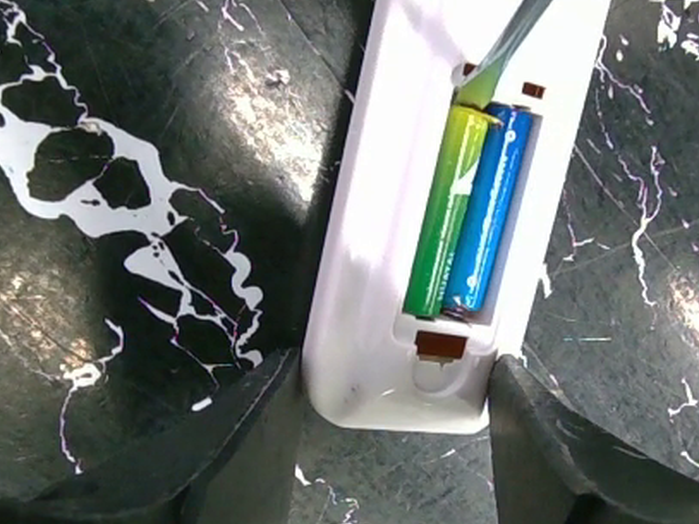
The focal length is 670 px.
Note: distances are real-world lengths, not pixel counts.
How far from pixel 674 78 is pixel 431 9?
0.254ft

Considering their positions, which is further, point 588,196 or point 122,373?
point 588,196

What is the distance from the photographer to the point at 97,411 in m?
0.144

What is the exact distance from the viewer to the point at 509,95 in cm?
13.2

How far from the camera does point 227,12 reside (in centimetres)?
13.5

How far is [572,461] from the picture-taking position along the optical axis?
0.083 meters

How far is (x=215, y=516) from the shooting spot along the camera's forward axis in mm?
79

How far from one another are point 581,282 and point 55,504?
0.137 meters

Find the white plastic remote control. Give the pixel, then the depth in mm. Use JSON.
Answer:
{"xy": [399, 119], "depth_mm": 130}

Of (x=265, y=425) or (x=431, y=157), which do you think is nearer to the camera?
(x=265, y=425)

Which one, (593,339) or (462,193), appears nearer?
(462,193)

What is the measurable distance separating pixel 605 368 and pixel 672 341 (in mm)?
23

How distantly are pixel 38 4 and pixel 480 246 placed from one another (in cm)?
9.4

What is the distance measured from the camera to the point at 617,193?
0.550 ft

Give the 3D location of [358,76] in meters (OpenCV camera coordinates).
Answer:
(0.002, -0.039, 0.144)

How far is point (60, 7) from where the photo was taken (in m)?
0.127

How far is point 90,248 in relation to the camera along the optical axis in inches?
5.39

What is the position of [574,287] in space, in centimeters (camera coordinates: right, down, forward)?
(5.9, 0.7, 17.0)
